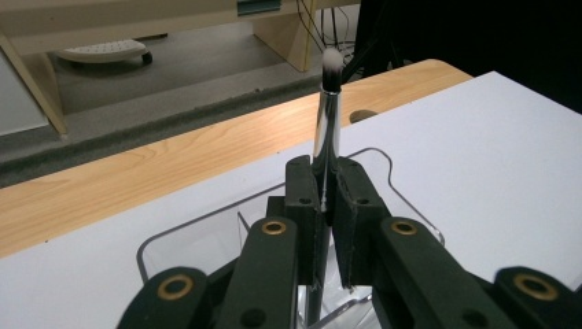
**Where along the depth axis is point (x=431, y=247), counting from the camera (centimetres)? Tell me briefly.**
Depth: 6.5 centimetres.

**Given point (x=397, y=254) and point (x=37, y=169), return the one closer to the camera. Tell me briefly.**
Going with point (x=397, y=254).

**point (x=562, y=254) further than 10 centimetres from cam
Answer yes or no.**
yes

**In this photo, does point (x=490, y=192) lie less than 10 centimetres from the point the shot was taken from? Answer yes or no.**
no

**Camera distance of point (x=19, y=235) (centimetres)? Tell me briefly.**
Somewhere near 24.1 centimetres.

